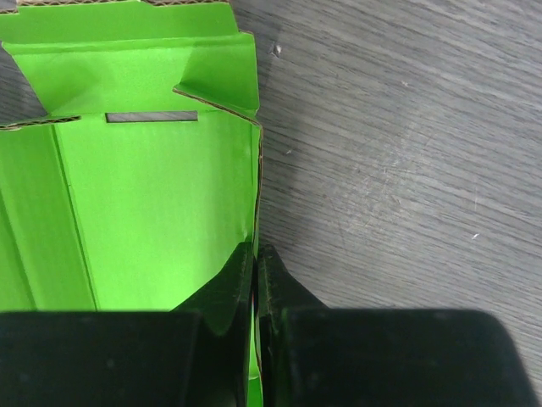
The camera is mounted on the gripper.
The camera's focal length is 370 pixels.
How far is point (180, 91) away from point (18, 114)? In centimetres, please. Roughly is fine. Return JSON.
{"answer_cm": 7}
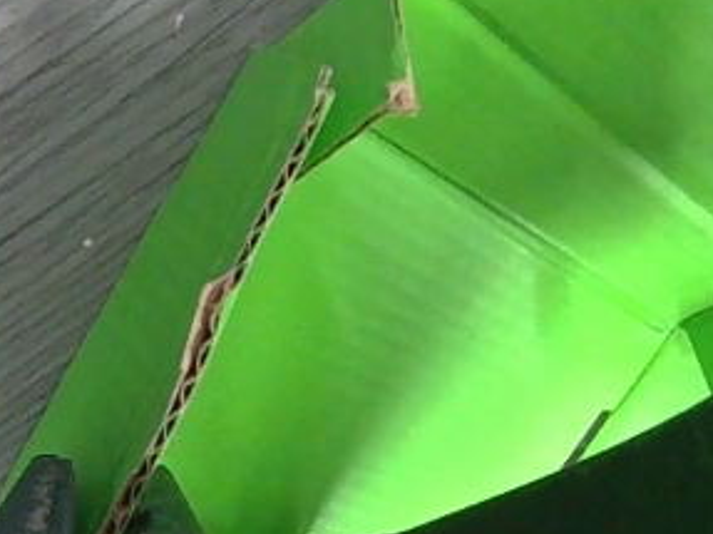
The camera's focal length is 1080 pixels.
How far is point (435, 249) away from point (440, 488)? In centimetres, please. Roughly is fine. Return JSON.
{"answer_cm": 5}
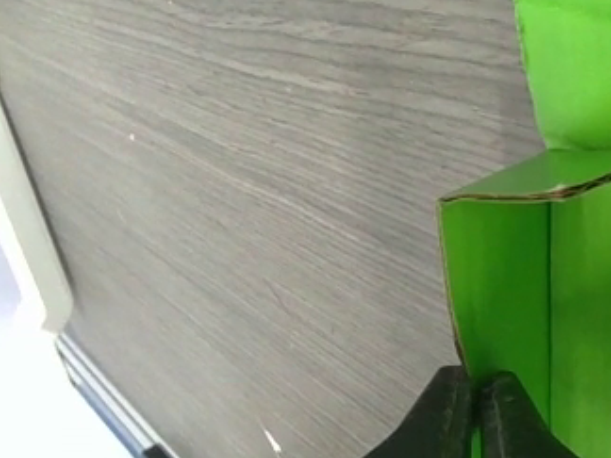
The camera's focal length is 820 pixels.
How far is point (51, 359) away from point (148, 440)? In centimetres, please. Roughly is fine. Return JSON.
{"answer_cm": 20}
